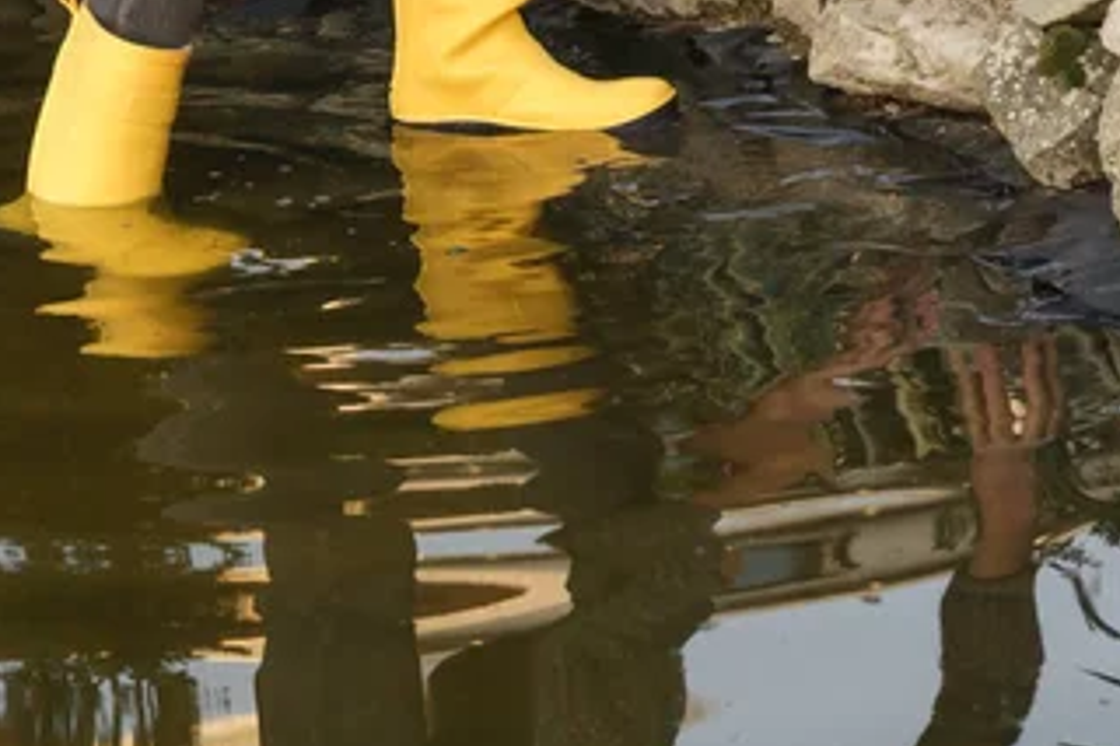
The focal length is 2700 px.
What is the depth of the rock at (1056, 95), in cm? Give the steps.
Opposite edges: (1061, 26), (1061, 190)
Physical size ≈ 21.7 cm
Apparent size = 190 - 26 = 164 px
Distance = focal length * physical size / apparent size = 2700 * 21.7 / 164 = 357.3 cm
